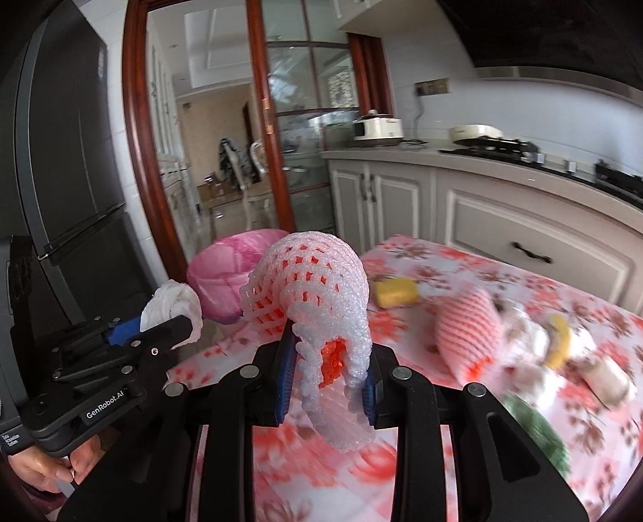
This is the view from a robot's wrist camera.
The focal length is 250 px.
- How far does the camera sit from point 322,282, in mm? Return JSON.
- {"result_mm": 97}
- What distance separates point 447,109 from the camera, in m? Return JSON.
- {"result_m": 1.029}
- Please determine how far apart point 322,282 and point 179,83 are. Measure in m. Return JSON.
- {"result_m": 4.774}
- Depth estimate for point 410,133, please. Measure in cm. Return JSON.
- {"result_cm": 134.5}
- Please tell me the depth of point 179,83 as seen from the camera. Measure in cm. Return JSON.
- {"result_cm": 279.7}
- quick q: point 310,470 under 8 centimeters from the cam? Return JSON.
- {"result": false}
